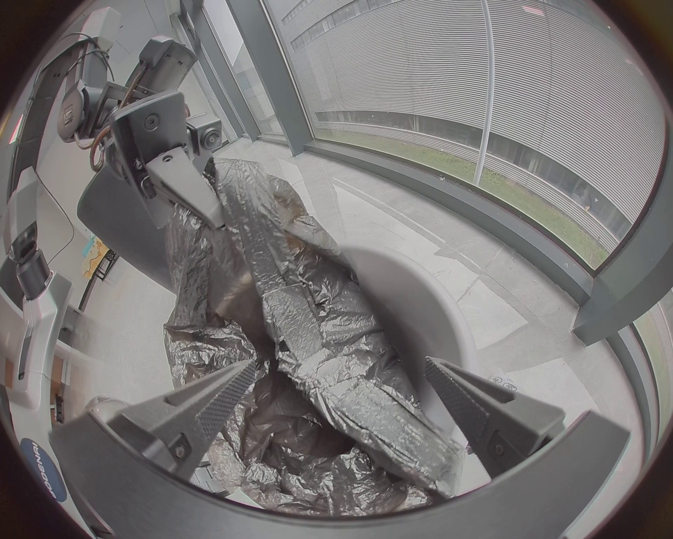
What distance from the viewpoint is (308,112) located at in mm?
826

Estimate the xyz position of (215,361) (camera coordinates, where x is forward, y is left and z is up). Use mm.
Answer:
(133, 108, -82)

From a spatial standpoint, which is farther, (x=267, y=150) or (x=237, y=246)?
(x=267, y=150)

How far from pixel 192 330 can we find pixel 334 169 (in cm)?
82.7

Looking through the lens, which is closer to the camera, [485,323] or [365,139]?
[485,323]

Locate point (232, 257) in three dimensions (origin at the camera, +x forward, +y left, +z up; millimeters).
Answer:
(112, 70, 9)

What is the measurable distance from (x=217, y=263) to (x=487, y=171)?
1.967 ft

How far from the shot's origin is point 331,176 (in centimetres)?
73.1

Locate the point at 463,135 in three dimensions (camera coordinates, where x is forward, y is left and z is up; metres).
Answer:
(0.342, -0.335, 0.355)

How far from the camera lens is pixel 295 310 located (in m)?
0.12

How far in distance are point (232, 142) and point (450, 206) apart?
369.5cm

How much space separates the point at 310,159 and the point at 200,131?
3.105ft

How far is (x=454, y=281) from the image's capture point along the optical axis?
1.149ft

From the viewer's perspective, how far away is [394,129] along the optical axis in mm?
516

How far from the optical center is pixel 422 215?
0.48 metres

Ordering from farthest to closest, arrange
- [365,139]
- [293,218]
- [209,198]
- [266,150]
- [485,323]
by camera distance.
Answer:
[266,150] → [365,139] → [485,323] → [293,218] → [209,198]

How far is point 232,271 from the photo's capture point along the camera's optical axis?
117 millimetres

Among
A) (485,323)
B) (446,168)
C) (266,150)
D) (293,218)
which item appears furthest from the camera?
(266,150)

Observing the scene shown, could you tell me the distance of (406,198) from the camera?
536 millimetres

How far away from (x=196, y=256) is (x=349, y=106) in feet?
2.75

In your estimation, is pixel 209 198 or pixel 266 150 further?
pixel 266 150

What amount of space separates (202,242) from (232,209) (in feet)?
0.10

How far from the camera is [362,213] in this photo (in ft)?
1.78
